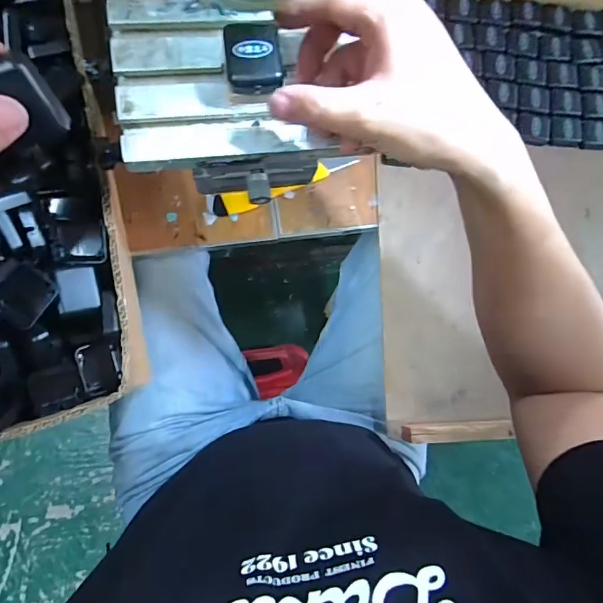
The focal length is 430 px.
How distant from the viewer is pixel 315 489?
0.333 meters

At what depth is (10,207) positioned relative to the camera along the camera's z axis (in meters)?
0.359

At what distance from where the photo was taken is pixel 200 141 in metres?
0.312

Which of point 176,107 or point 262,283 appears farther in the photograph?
point 262,283

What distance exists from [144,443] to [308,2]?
47.5cm

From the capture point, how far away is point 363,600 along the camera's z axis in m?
0.229

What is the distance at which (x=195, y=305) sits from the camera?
1.883ft

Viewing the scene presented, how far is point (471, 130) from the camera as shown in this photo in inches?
10.21

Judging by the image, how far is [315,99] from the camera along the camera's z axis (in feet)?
0.854

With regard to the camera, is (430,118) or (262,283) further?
(262,283)

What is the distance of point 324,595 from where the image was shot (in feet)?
0.776

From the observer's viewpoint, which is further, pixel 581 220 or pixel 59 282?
pixel 581 220

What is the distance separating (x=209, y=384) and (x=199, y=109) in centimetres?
36.2

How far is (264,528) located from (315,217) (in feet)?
1.185

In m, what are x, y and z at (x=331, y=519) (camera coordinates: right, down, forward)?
(0.021, 0.148, 0.294)

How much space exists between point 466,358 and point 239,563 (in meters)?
0.374

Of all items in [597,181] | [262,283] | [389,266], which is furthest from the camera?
[262,283]

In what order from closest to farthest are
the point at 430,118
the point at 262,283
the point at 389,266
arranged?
the point at 430,118
the point at 389,266
the point at 262,283

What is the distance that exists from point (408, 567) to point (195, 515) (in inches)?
6.26

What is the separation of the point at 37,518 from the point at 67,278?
1005 mm

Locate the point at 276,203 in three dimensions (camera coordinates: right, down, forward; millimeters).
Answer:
(-31, -123, 543)

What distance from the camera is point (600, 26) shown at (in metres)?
0.596

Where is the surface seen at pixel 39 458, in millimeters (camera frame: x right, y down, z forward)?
(-651, 391, 1080)
